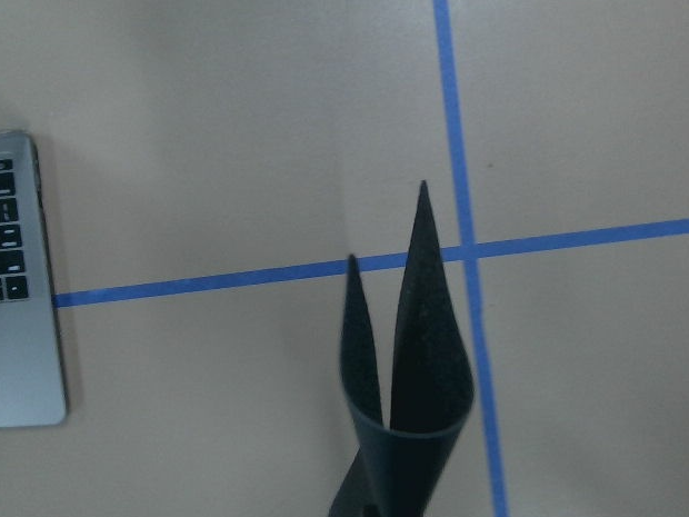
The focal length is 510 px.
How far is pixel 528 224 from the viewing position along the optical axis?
34.4cm

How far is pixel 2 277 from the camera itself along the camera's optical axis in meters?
0.37

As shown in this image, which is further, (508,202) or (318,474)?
(318,474)

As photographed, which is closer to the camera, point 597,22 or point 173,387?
point 597,22

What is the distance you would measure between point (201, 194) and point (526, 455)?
290 mm

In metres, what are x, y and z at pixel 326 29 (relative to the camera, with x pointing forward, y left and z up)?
(0.347, 0.012, 0.155)

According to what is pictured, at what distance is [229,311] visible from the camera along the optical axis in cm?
36.4

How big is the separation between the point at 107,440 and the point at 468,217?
307 mm

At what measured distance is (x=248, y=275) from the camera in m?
0.36

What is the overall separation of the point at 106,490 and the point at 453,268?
0.994ft

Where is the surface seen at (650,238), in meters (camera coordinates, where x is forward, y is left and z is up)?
(0.339, -0.203, 0.013)

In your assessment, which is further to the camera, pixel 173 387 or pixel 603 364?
pixel 173 387

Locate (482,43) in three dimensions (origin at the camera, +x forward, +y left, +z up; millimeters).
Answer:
(339, -92, 142)

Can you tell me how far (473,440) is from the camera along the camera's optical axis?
35.6cm

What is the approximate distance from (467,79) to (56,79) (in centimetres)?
28.9

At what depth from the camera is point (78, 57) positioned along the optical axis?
36.2cm

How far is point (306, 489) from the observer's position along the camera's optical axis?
1.207ft

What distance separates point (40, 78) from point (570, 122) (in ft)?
1.21

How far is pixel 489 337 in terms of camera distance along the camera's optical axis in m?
0.35

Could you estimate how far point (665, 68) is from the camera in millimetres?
331

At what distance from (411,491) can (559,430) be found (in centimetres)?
28.8
